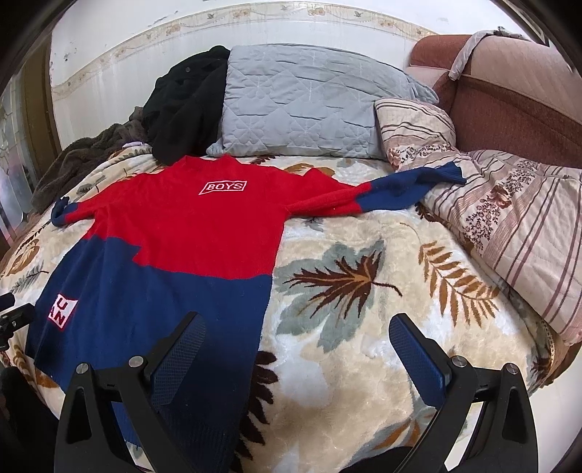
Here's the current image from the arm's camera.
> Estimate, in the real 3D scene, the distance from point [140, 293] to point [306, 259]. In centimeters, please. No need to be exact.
approx 20 cm
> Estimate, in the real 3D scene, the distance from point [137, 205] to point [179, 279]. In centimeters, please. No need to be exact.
approx 24 cm
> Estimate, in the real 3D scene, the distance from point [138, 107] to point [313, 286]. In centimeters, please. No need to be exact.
approx 93 cm
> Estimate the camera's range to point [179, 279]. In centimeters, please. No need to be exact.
Estimated at 23 cm.
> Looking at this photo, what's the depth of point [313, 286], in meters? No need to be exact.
I'd say 0.24 m.
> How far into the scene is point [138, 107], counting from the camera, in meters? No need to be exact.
0.58 m, roughly.
